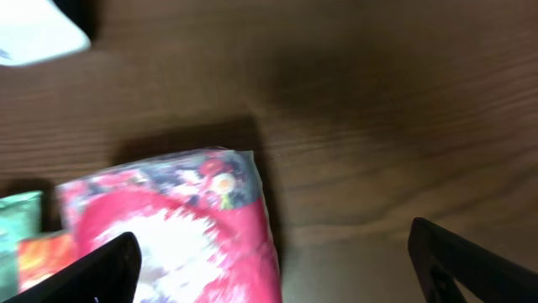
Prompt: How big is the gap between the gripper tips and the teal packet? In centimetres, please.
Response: 23.0 centimeters

